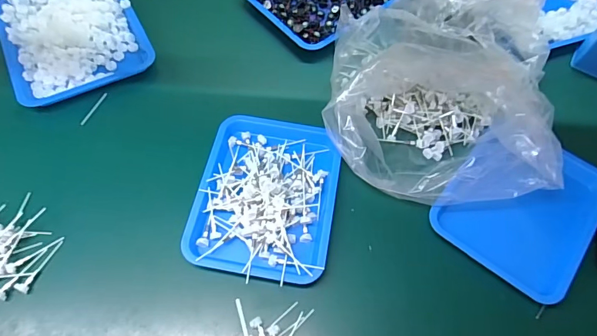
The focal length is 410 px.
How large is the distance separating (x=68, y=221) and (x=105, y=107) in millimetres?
249

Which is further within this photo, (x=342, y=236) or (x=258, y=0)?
(x=258, y=0)

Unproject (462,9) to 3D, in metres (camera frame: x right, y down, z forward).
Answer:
(0.300, -0.291, 0.744)

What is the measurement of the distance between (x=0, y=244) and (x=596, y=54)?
3.837ft

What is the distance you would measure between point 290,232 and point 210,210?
13.9cm

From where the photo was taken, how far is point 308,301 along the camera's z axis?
0.624 m

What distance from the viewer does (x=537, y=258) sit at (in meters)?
0.661

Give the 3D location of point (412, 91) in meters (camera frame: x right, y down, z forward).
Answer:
(0.215, -0.145, 0.770)

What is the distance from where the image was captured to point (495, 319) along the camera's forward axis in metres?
0.619

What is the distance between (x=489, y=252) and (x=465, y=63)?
345 millimetres

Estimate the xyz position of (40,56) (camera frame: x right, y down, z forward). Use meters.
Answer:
(-0.527, -0.229, 0.831)

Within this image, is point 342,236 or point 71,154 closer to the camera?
point 342,236

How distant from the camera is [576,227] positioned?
68.1 cm

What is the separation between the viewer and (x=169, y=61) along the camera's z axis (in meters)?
0.854

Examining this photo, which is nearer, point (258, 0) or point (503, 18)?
point (503, 18)

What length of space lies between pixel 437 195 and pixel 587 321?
0.287 m

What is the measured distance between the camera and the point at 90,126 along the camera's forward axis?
30.94 inches

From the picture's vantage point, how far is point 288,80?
88.3 centimetres

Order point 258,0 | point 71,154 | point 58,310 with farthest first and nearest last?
1. point 258,0
2. point 71,154
3. point 58,310

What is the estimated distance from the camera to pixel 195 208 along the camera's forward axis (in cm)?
66.9

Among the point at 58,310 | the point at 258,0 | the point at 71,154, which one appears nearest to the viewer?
the point at 58,310

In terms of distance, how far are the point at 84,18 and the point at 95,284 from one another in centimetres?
58.7

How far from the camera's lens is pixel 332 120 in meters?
0.685
